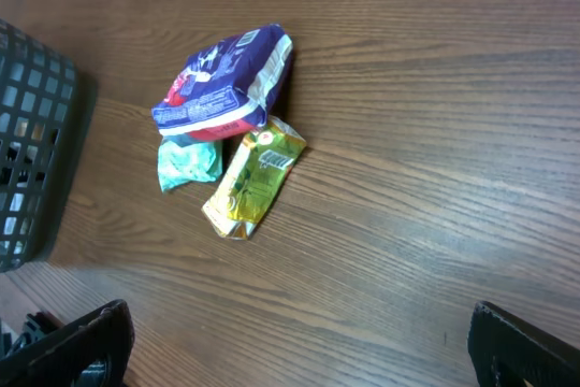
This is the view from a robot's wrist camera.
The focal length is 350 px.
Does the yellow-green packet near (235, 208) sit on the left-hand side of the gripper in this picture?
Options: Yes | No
Yes
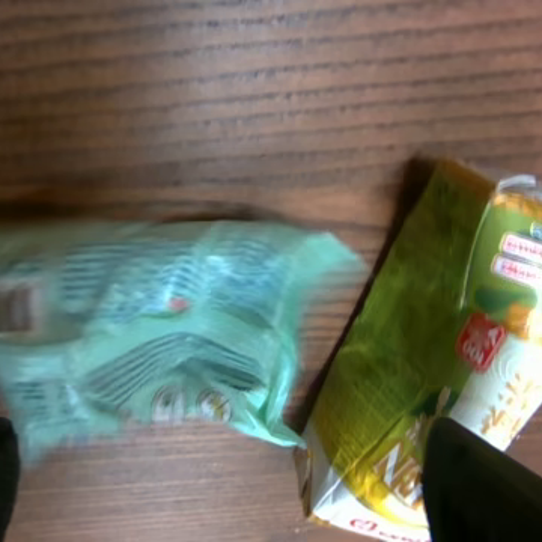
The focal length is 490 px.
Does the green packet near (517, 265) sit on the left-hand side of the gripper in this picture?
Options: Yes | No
No
